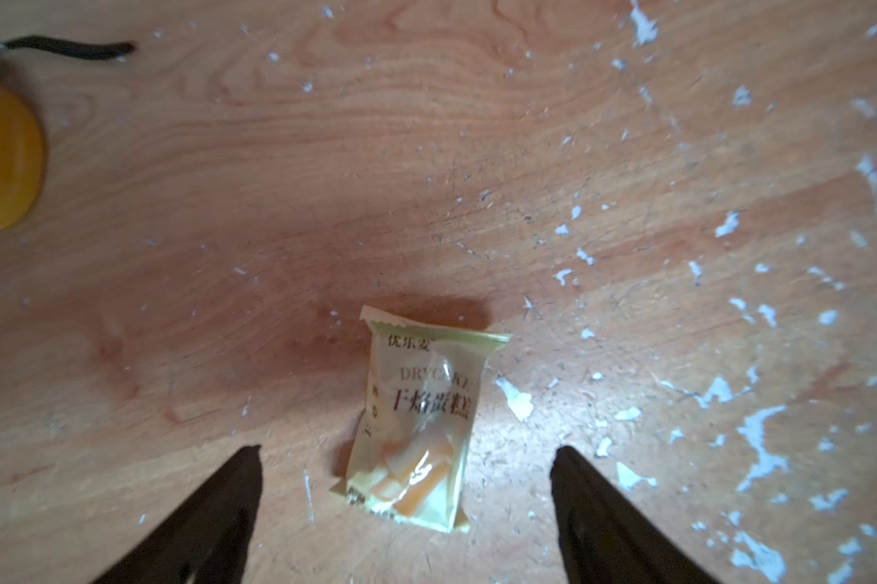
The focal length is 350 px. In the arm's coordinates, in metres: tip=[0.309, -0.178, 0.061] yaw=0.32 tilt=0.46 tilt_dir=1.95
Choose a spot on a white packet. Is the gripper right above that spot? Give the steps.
White packet: at (404, 474)
Going straight down, the gripper lands at: (402, 422)
Offset right in the image ≈ 0.001 m
Offset up in the image ≈ -0.017 m
Image right, in the arm's axes = (cos(yaw), sin(yaw)) = (cos(0.32), sin(0.32)) = (0.949, 0.315)
Image up, in the arm's axes = (-sin(yaw), cos(yaw)) = (-0.315, 0.949)
Move = offset right × image right + offset up × image up = 0.001 × (0.949, 0.315) + (-0.017) × (-0.315, 0.949) = (0.006, -0.016) m
New position = tip + move = (0.309, -0.178) + (0.006, -0.016) = (0.315, -0.194) m
Length of the move = √(0.006² + (-0.016)²) = 0.017 m
Lined up (within 0.02 m)? 0.017 < 0.02, so yes
